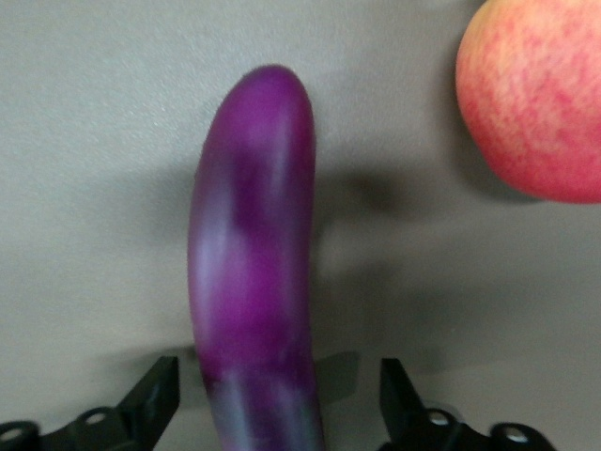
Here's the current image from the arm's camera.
What is the two-direction offset between the gripper axis and the glossy purple eggplant at (x=254, y=272) in centimetres?
=> Slide 0.4 cm to the left and 5.4 cm up.
